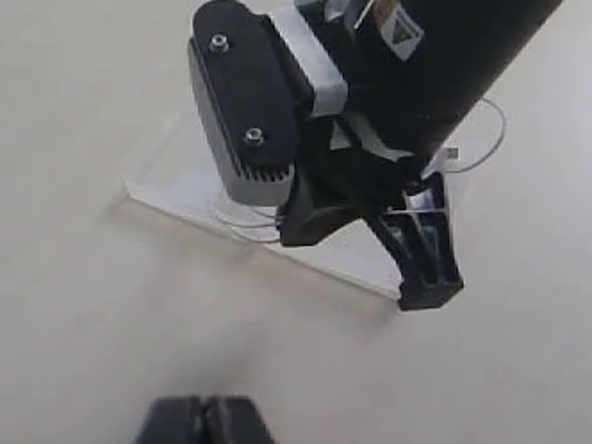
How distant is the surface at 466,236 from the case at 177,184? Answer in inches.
roughly 7.1 in
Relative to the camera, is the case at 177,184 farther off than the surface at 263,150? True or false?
true
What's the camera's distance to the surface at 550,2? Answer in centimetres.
roughly 29.4 cm
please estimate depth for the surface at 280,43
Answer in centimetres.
roughly 35.6 cm
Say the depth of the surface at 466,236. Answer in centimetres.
roughly 51.9 cm
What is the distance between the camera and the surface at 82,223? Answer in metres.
roughly 0.542 m
